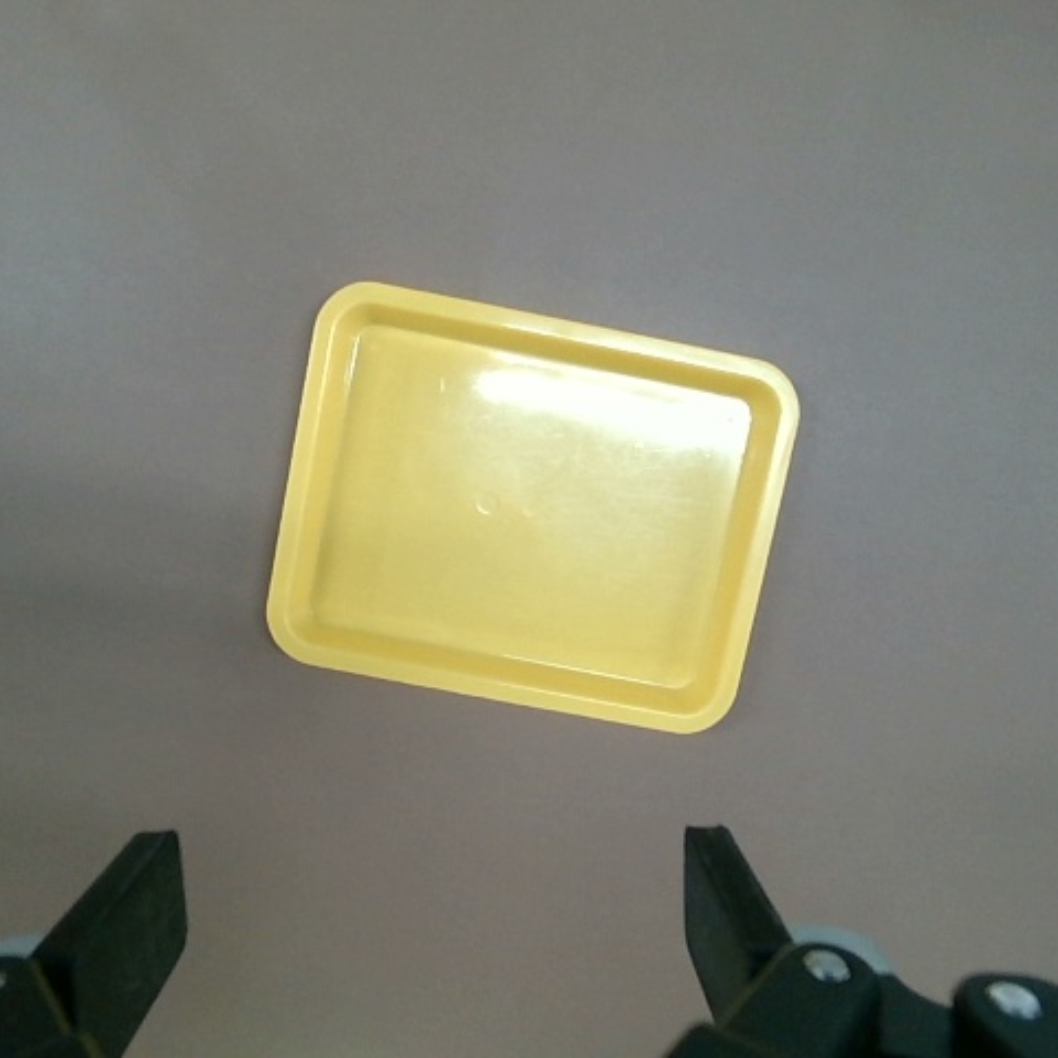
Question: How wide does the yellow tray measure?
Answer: Approx. 33.3 centimeters

